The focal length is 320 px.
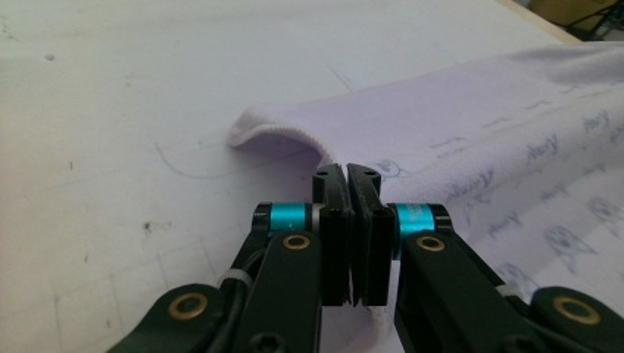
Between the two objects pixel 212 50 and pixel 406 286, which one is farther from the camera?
pixel 212 50

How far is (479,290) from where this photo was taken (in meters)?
0.058

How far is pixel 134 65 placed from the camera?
0.736 ft

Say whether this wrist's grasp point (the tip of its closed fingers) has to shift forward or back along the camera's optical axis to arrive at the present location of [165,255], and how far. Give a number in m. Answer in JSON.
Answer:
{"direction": "forward", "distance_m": 0.033}

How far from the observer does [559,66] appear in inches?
12.09

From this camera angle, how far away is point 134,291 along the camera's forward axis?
0.135 metres

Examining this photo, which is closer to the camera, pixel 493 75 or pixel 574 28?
pixel 493 75

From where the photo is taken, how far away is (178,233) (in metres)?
0.154

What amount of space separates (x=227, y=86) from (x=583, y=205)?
0.261 m

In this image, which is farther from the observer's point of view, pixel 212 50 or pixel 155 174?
pixel 212 50

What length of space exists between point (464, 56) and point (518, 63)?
5.2 cm

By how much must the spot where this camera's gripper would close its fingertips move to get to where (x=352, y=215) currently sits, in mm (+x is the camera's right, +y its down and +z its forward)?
(1, 3, -28)

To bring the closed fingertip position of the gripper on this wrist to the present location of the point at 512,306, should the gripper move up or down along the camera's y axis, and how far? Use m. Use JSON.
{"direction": "down", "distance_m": 0.017}

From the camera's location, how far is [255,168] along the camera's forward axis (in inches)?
7.37

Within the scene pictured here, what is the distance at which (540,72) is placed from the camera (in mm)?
306

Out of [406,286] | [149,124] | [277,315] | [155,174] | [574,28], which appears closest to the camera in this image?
[277,315]

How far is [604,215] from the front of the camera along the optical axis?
0.704 ft

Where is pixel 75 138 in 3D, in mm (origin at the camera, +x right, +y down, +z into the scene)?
(-132, -21, 177)

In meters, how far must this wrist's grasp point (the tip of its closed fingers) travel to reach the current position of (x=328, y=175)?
0.016

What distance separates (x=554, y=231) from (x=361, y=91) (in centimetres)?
15.9

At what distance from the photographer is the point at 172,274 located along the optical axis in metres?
0.142

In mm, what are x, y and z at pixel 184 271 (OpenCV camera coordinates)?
(-58, 43, 144)

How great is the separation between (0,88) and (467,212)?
0.929 ft

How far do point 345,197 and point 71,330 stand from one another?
0.120 m

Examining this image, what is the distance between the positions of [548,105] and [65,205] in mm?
348

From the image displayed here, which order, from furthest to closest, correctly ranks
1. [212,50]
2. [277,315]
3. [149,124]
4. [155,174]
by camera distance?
[212,50] > [149,124] > [155,174] > [277,315]

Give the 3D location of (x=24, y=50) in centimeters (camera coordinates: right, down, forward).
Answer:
(-19.4, -8.5, 21.4)
